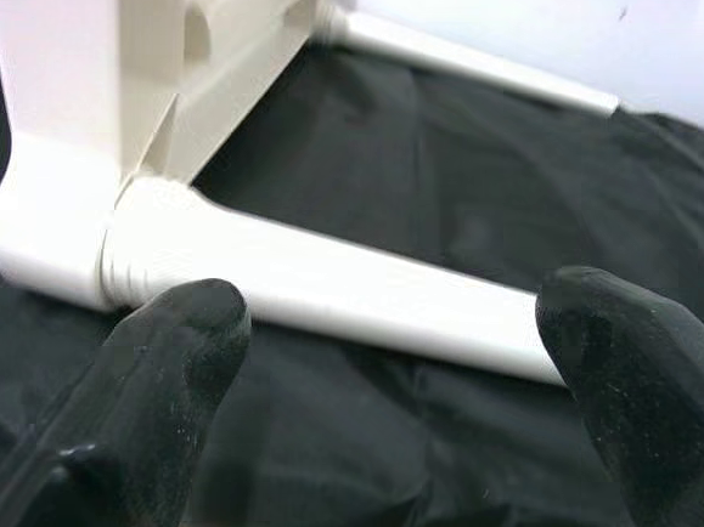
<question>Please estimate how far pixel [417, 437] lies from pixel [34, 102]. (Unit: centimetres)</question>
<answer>Around 14.0 centimetres</answer>
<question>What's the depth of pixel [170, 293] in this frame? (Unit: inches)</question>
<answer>Around 3.5 inches</answer>
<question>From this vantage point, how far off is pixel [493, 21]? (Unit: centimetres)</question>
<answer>Around 54.0 centimetres</answer>
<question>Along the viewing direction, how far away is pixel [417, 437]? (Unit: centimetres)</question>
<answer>Around 14.7 centimetres</answer>
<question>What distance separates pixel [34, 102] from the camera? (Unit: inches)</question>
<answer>Around 5.1 inches</answer>
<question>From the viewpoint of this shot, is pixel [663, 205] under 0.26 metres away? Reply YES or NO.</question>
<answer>NO</answer>
